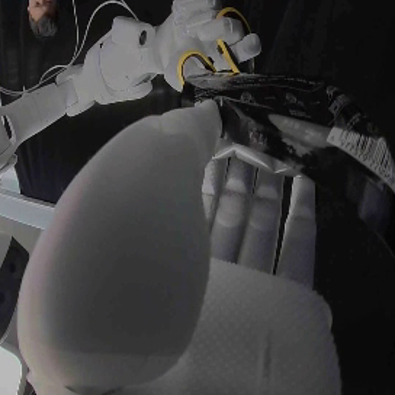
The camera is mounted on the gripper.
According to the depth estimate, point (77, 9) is 29.7 inches from the camera.
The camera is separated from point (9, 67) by 32.4 inches.
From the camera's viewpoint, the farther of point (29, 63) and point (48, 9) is point (29, 63).
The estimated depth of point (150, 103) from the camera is 41.2 inches.
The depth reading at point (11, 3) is 23.2 inches.
